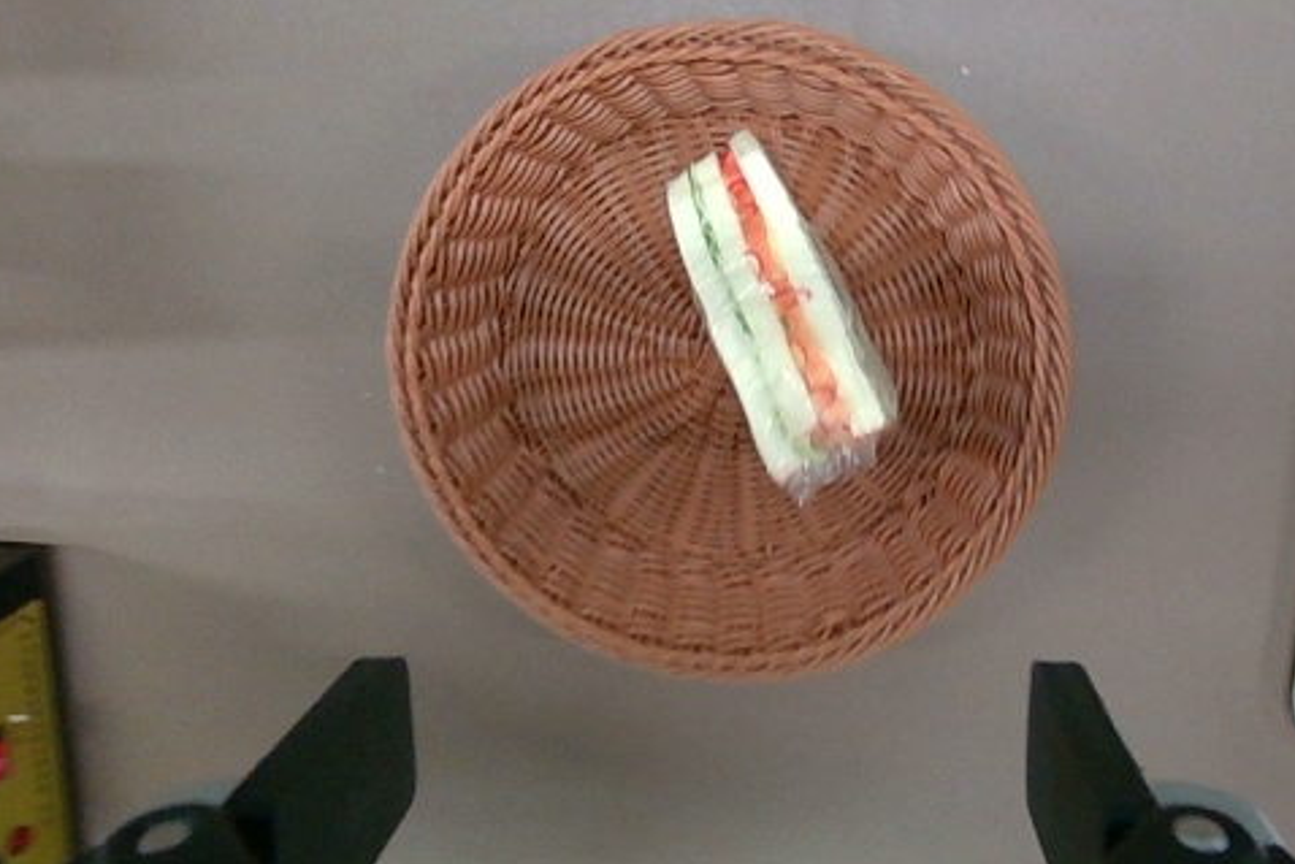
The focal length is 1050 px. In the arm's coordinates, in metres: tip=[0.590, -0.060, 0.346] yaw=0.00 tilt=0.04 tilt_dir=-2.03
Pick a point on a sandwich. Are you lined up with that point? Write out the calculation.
Sandwich: at (781, 318)
Spot straight below the gripper: (781, 354)
Offset right in the image ≈ 0.000 m
Offset up in the image ≈ 0.011 m
Image right, in the arm's axes = (cos(yaw), sin(yaw)) = (cos(0.00), sin(0.00)) = (1.000, 0.000)
Image up, in the arm's axes = (-sin(yaw), cos(yaw)) = (0.000, 1.000)
Move = offset right × image right + offset up × image up = 0.000 × (1.000, 0.000) + 0.011 × (0.000, 1.000) = (0.000, 0.011) m
Target = tip + move = (0.590, -0.060) + (0.000, 0.011) = (0.590, -0.049) m
Length of the move = √(0.000² + 0.011²) = 0.011 m
Lined up (within 0.02 m)? 0.011 < 0.02, so yes
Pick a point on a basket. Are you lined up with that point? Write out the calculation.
Basket: at (529, 385)
Spot straight below the gripper: (781, 354)
Offset right in the image ≈ -0.124 m
Offset up in the image ≈ -0.038 m
Image right, in the arm's axes = (cos(yaw), sin(yaw)) = (cos(0.00), sin(0.00)) = (1.000, 0.000)
Image up, in the arm's axes = (-sin(yaw), cos(yaw)) = (0.000, 1.000)
Move = offset right × image right + offset up × image up = -0.124 × (1.000, 0.000) + (-0.038) × (0.000, 1.000) = (-0.124, -0.038) m
Target = tip + move = (0.590, -0.060) + (-0.124, -0.038) = (0.466, -0.098) m
Length of the move = √((-0.124)² + (-0.038)²) = 0.130 m
Lined up (within 0.02 m)? 0.130 ≥ 0.02, so no
